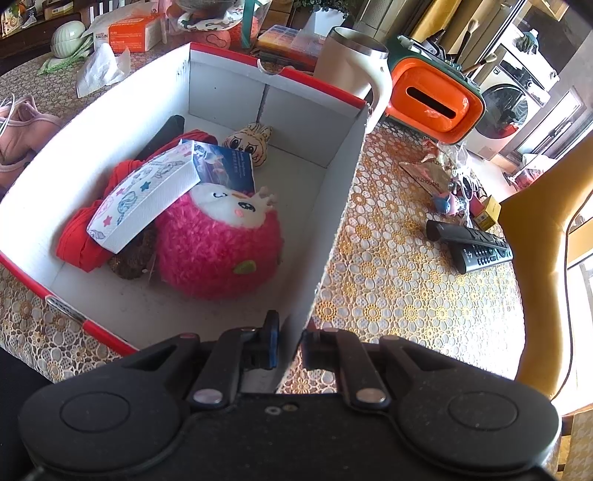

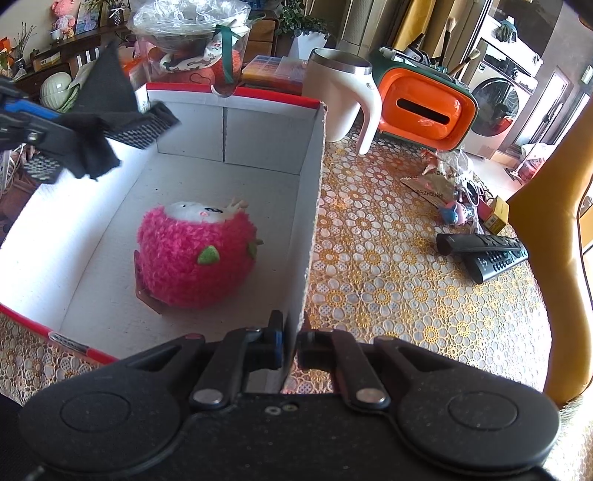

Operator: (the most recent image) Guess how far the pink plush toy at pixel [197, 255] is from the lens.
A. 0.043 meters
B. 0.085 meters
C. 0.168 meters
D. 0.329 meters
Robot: C. 0.168 meters
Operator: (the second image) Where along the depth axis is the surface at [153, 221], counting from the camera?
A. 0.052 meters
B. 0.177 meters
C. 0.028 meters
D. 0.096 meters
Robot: B. 0.177 meters
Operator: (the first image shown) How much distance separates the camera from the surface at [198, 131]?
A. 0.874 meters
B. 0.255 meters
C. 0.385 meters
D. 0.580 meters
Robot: B. 0.255 meters
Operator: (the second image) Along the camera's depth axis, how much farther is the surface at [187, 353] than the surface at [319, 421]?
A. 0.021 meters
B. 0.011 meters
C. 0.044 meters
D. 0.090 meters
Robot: A. 0.021 meters
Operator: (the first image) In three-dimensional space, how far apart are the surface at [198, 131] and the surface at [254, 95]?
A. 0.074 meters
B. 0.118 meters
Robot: A. 0.074 meters
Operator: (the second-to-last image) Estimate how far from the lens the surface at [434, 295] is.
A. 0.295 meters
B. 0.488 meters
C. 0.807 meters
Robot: A. 0.295 meters
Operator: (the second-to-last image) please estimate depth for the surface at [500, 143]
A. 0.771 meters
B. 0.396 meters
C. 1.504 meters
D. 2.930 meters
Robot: C. 1.504 meters
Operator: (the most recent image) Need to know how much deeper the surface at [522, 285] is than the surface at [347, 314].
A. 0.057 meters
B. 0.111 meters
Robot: A. 0.057 meters
